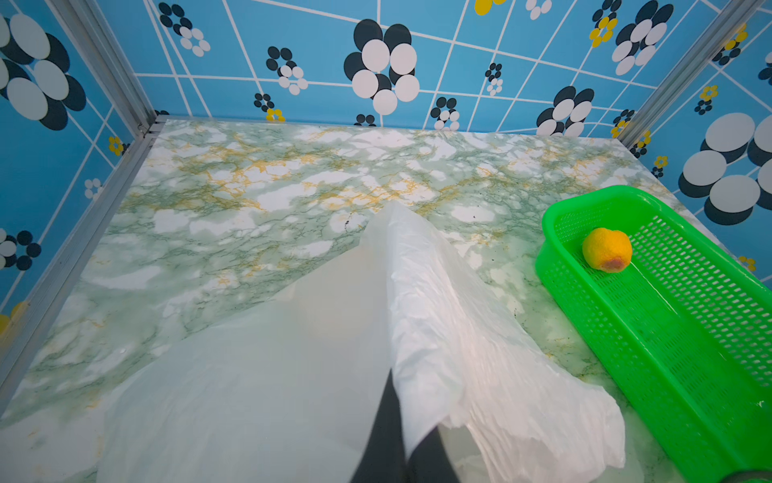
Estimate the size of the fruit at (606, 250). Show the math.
Physical span ≈ 6.1 cm
Endpoints: (603, 270), (610, 230)
Span in pixels = √((610 - 603)² + (270 - 230)²) = 41 px
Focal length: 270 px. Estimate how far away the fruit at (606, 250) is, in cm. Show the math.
Depth = focal length · physical span / span in pixels = 270 · 6.1 / 41 = 40.2 cm
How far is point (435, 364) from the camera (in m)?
0.083
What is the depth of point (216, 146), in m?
0.486
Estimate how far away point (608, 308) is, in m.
0.309
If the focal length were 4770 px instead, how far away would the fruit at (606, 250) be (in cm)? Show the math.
Depth = focal length · physical span / span in pixels = 4770 · 6.1 / 41 = 709.7 cm
